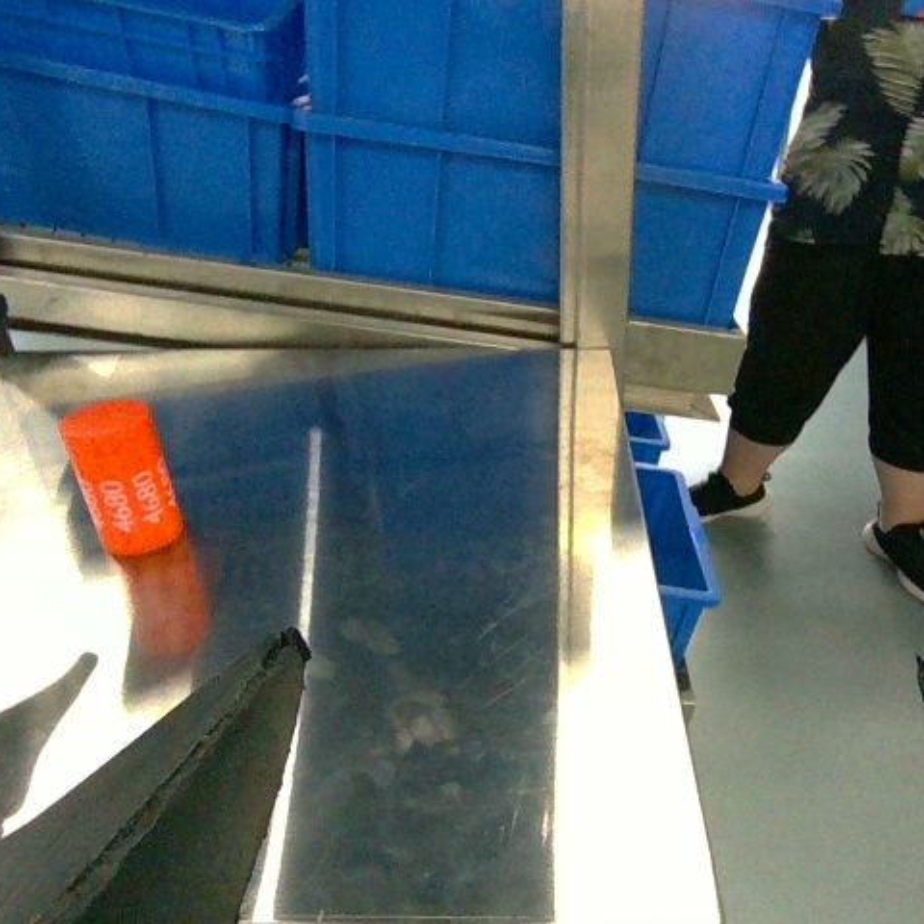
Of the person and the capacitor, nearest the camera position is the capacitor.
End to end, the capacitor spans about 3.7 inches.
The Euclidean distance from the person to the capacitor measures 52.1 inches.
